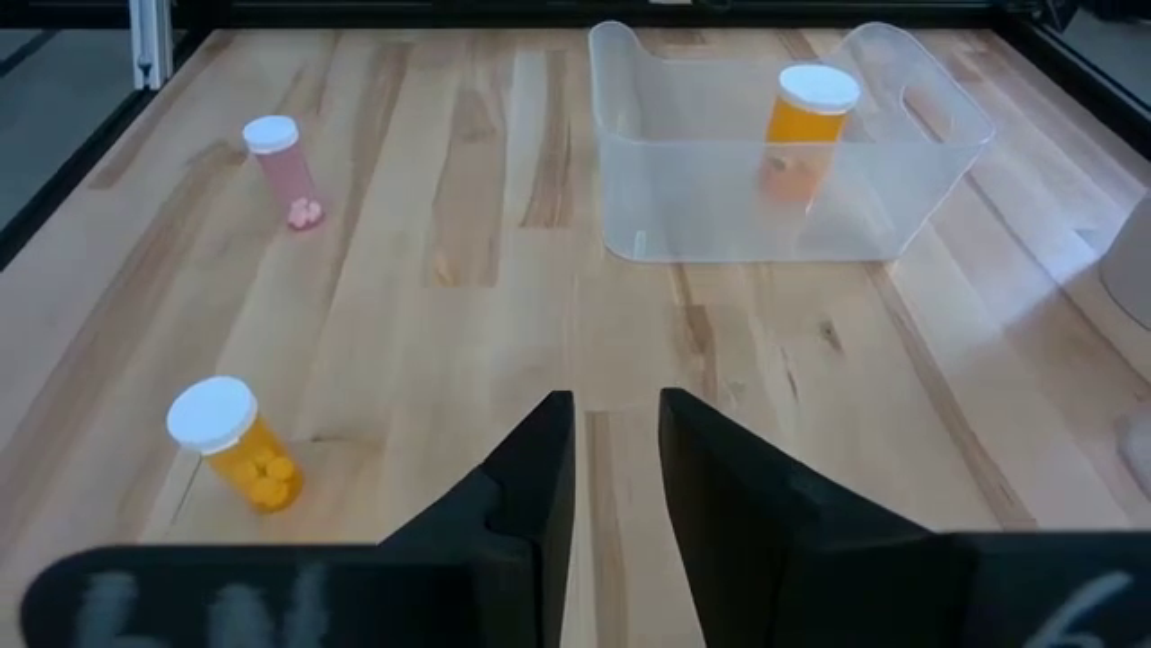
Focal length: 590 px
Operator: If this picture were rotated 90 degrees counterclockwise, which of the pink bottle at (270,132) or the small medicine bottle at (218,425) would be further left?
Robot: the pink bottle
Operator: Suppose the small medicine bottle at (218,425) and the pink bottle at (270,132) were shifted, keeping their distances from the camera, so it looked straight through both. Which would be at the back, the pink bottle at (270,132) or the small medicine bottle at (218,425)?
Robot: the pink bottle
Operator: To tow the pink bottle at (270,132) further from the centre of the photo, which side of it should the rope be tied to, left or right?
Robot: left
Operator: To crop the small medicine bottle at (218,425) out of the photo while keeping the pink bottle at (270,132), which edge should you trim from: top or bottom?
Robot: bottom
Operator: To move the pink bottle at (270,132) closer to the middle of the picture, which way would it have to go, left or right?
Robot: right
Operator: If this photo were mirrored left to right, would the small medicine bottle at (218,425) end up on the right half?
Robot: yes
